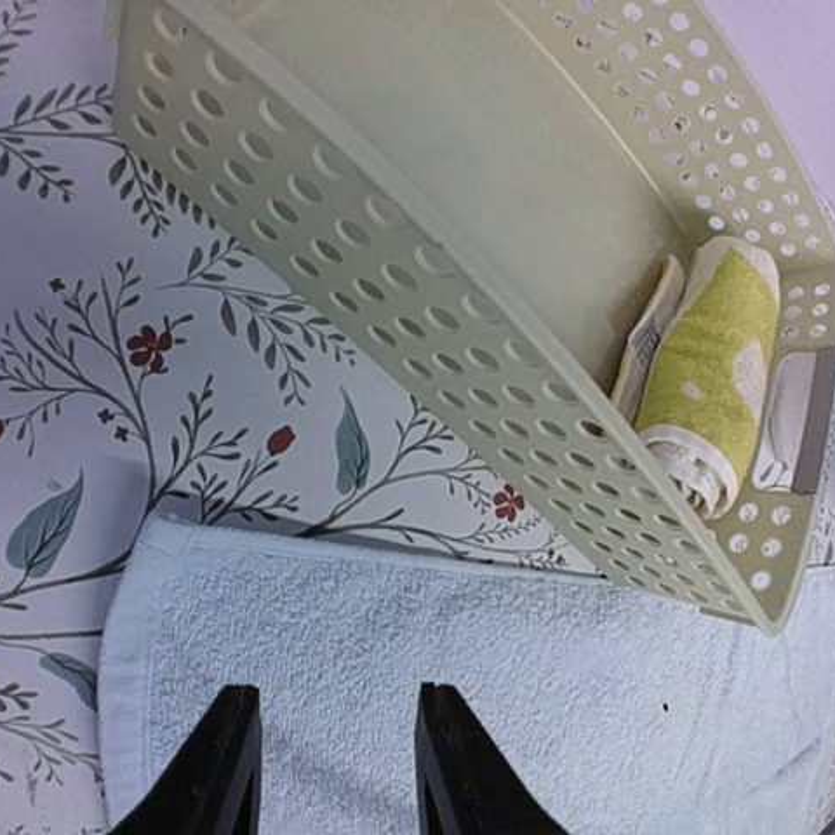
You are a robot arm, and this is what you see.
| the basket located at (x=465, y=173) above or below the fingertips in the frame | above |
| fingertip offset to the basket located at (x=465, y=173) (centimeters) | 4.8 right, then 7.8 up, then 16.8 forward |
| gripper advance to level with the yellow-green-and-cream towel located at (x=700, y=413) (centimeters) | 11.6 |
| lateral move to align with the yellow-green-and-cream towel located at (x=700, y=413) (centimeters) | 13.7 right |
